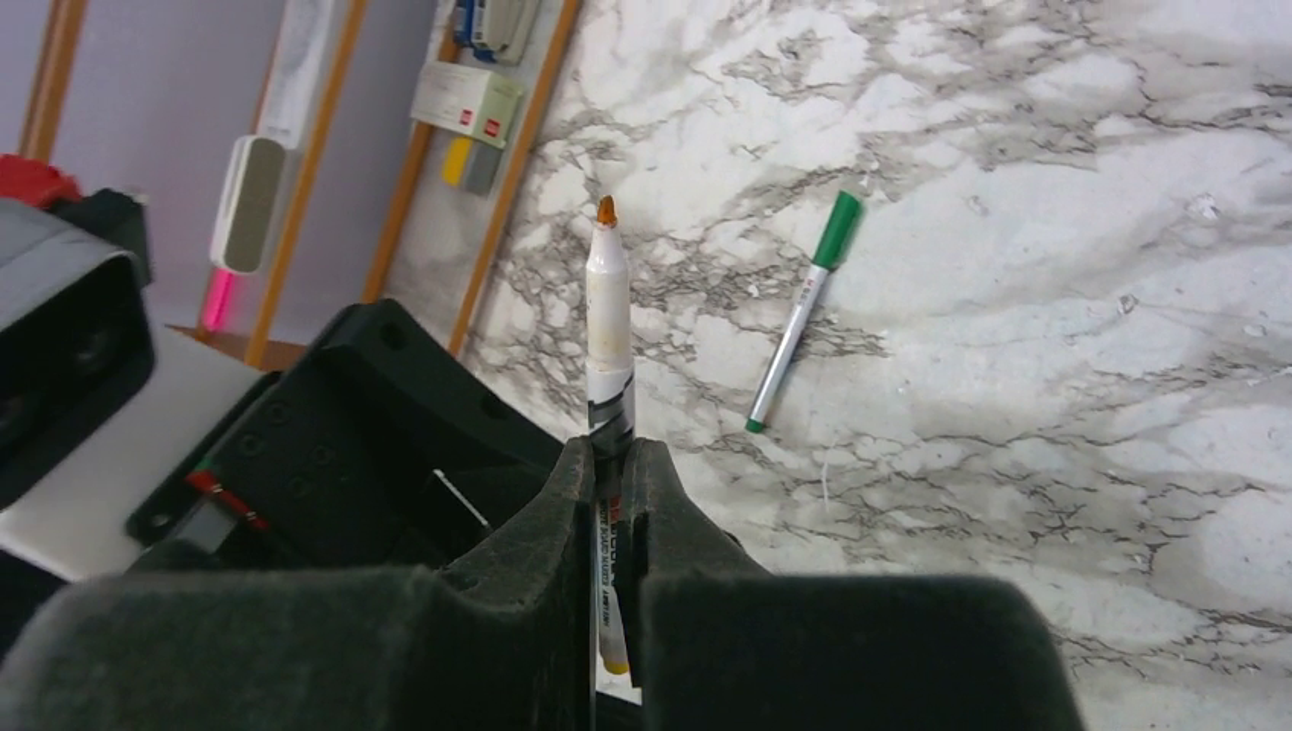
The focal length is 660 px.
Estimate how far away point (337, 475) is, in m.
0.17
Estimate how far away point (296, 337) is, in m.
0.62
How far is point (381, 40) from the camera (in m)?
0.63
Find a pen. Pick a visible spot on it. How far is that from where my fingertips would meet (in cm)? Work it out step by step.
Where the fingertips would meet: at (620, 451), depth ≈ 14.9 cm
Pen: at (846, 213), depth ≈ 35.2 cm
Ahead = object depth − fingertip depth = 35.2 − 14.9 = 20.3 cm
Right of the fingertips ≈ 11.1 cm
Down from the fingertips ≈ -10.2 cm
Distance = √(ahead² + right² + down²) = √(20.3² + 11.1² + (-10.2)²) = 25.3 cm
